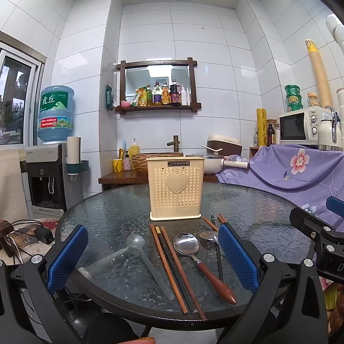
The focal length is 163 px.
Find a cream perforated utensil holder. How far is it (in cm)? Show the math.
Location: (175, 188)
Endpoints: (149, 189), (202, 187)
Size in the image = √((202 - 149)² + (189 - 187)²) = 53 px
Physical size ≈ 13.1 cm
Depth = focal length × physical size / size in the image = 163 × 13.1 / 53 = 40.3 cm
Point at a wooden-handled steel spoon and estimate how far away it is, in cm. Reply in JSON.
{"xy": [200, 264], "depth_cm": 21.8}
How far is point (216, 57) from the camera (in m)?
1.243
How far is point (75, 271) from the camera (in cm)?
20.2
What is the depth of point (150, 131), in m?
1.442
